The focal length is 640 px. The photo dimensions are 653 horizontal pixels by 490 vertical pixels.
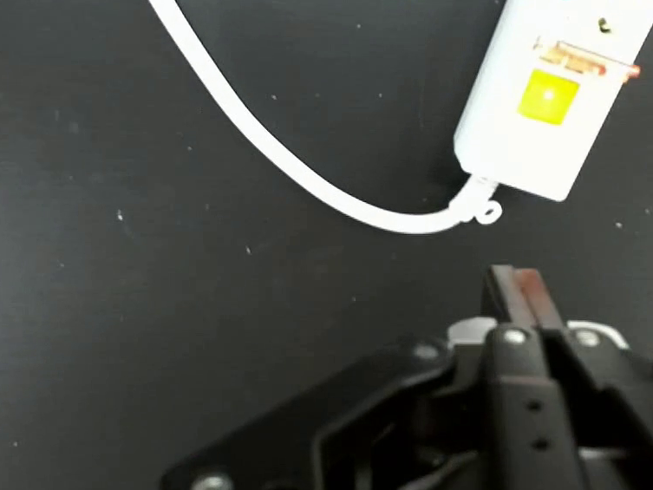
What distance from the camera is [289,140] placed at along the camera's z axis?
1.013 feet

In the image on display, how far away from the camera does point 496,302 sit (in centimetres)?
14.8

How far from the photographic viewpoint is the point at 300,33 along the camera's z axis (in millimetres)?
284

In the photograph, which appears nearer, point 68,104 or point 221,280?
point 68,104

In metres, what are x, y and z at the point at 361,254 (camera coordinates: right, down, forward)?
(0.019, 0.005, 0.335)

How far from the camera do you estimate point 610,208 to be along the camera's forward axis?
30.9 cm

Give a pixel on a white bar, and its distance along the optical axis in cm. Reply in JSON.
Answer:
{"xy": [524, 147], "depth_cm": 26.3}

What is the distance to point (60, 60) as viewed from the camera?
30.2 centimetres

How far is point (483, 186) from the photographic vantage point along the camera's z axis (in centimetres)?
28.7

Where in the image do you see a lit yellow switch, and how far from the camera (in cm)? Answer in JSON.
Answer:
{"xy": [549, 98], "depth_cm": 25.2}

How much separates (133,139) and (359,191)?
11.1cm

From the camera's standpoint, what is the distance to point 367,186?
0.316 metres

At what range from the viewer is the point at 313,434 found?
3.83 inches

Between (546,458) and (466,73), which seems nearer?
(546,458)

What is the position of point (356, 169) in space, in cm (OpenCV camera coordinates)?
(1.5, -3.7, 31.2)

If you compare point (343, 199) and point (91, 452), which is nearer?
point (343, 199)

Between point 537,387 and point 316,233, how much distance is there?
23.7cm

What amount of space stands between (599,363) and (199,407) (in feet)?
1.036

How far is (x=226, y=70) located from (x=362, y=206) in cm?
8.9
